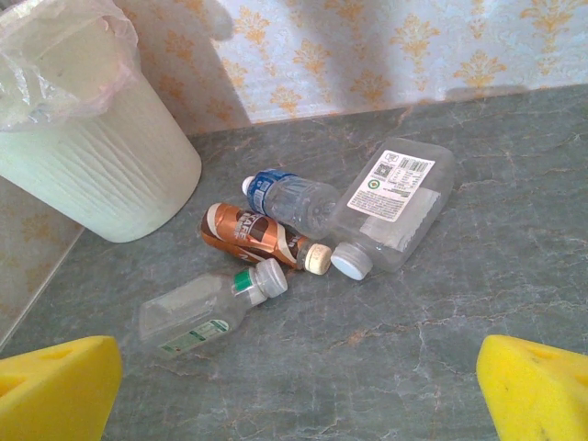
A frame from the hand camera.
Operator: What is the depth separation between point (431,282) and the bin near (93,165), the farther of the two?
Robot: roughly 10.6 cm
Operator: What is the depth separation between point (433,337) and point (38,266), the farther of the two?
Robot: roughly 35.2 cm
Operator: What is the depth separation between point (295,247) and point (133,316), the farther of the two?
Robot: roughly 8.4 cm
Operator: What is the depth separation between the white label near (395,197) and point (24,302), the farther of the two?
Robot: roughly 28.8 cm
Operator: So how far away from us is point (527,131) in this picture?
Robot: roughly 41.3 cm
